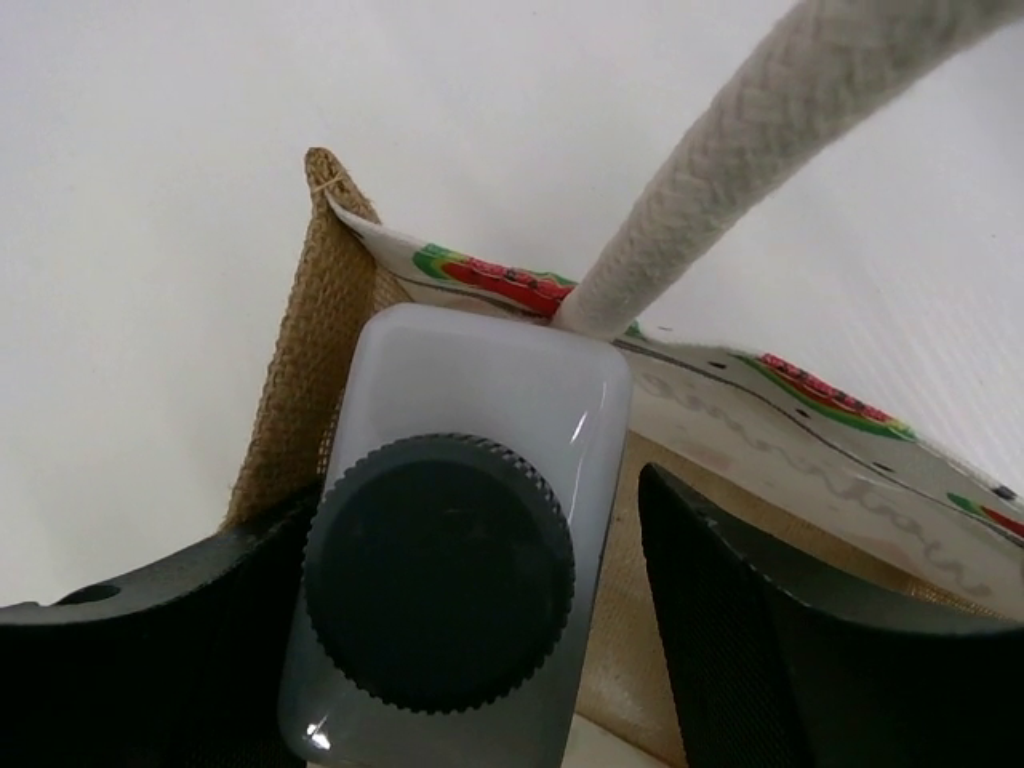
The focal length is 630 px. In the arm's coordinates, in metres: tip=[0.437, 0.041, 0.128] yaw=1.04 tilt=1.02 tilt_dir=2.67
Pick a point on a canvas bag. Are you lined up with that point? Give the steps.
Canvas bag: pixel (776, 399)
Spot straight below the gripper: (496, 474)
Gap right in the picture ≈ 0.058 m
Gap up in the picture ≈ 0.016 m
Picture right, in the arm's axes = (cos(yaw), sin(yaw)) = (cos(1.04), sin(1.04)) = (0.506, 0.862)
Picture up, in the arm's axes = (-sin(yaw), cos(yaw)) = (-0.862, 0.506)
Move = gap right × picture right + gap up × picture up = 0.058 × (0.506, 0.862) + 0.016 × (-0.862, 0.506) = (0.016, 0.058) m
Target = tip + move = (0.437, 0.041) + (0.016, 0.058) = (0.453, 0.099) m
Distance to move = √(0.016² + 0.058²) = 0.060 m
Lined up (within 0.02 m)? 0.060 ≥ 0.02, so no
